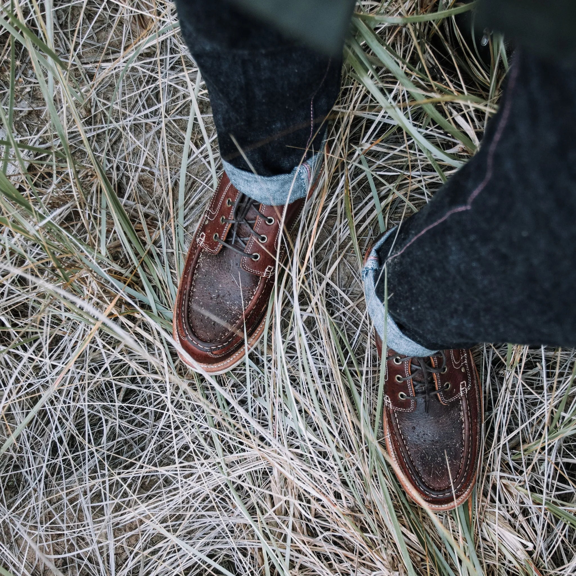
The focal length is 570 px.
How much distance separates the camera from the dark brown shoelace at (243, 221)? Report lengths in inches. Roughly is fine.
26 inches
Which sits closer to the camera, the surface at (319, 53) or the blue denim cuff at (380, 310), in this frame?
The surface at (319, 53)
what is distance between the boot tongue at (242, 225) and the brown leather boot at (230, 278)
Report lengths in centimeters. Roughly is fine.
6 centimeters
